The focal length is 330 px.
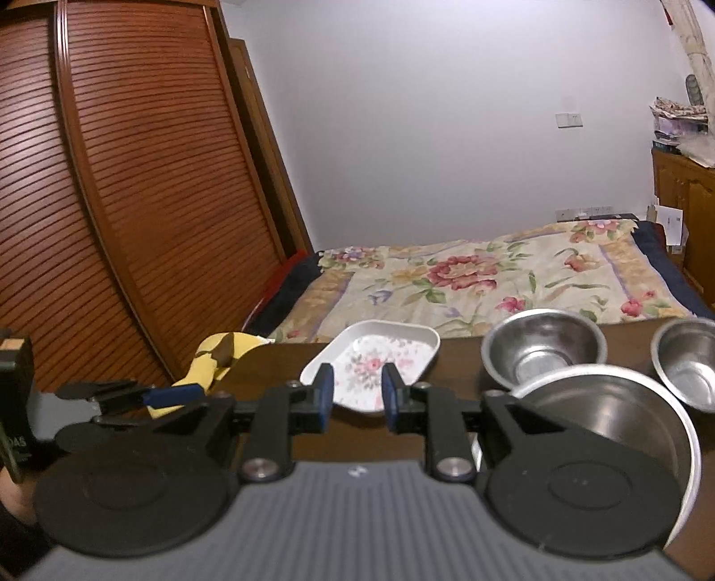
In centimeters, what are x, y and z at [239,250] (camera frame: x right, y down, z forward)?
(-46.7, -16.5, 119.4)

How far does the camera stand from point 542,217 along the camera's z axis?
1.89 metres

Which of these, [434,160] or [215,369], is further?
[434,160]

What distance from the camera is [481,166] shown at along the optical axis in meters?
1.88

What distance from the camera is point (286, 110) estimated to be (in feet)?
6.87

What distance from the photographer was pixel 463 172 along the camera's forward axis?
6.357 ft

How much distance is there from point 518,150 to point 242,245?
1677 mm

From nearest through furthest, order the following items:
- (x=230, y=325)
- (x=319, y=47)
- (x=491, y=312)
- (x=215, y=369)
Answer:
(x=215, y=369), (x=491, y=312), (x=230, y=325), (x=319, y=47)

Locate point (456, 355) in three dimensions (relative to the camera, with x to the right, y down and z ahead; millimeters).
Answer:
(113, 75, 383)

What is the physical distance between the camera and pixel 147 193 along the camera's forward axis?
0.81 meters

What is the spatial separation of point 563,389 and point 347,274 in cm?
118.2

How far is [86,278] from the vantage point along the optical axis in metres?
0.65

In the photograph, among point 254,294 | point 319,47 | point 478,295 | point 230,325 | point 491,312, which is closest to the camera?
point 491,312

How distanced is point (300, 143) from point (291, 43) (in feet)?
2.58

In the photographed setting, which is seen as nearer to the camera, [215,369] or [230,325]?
[215,369]

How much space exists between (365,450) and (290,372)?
19.3cm

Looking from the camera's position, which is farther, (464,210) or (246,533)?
(464,210)

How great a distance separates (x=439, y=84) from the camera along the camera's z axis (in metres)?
1.69

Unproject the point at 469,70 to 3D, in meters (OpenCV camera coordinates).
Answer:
(0.646, -1.346, 1.580)

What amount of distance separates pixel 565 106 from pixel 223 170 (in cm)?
191.4

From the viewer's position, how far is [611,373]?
205 millimetres

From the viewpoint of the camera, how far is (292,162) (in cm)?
230.0

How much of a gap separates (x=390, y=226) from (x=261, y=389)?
78.70 inches
